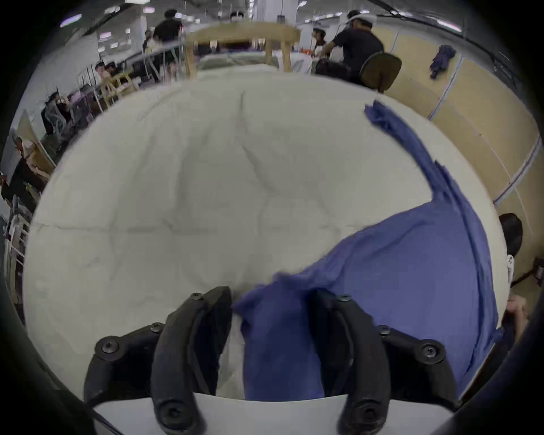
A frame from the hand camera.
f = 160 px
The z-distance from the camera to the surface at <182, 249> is 11 cm.
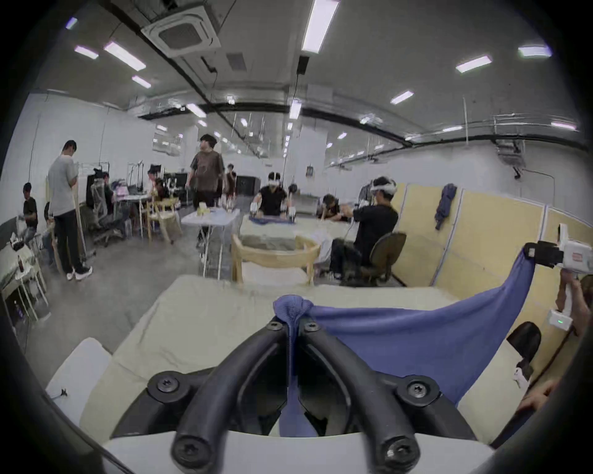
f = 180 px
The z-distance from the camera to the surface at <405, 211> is 221 cm.
